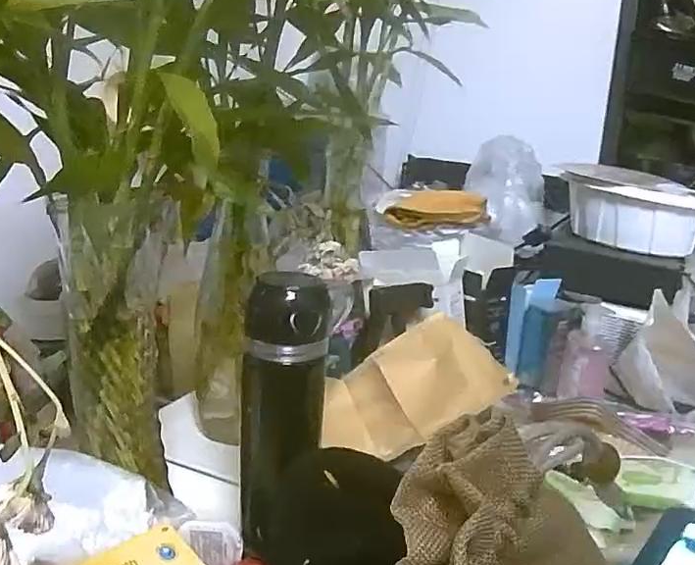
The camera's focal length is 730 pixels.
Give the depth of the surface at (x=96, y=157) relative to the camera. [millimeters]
It's 508 mm away.
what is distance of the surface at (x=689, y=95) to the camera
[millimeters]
About 1378 mm.
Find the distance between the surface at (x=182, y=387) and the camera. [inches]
That's 34.7 in.
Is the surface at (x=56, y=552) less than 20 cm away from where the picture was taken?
No
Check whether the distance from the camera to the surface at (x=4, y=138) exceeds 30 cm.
Yes
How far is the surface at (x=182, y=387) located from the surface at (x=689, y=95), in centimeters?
That's roughly 116.4 cm.
